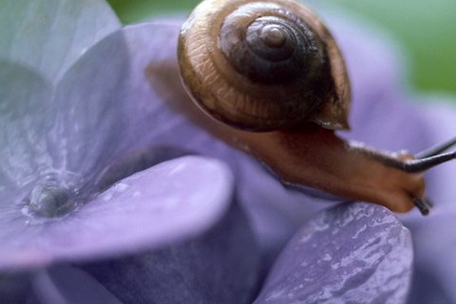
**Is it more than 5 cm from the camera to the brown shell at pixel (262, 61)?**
yes

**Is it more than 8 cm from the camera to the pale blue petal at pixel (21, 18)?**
yes

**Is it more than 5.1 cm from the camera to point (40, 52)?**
yes

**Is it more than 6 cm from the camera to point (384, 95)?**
yes

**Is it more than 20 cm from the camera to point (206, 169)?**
no

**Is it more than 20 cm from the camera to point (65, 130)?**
no

